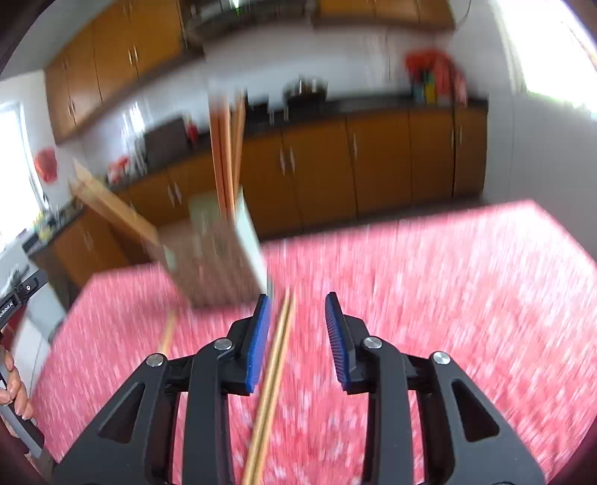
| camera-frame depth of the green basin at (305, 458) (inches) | Not in frame. |
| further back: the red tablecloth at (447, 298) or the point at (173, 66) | point at (173, 66) |
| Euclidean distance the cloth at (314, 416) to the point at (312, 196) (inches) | 52.8 |
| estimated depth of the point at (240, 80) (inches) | 56.6 |
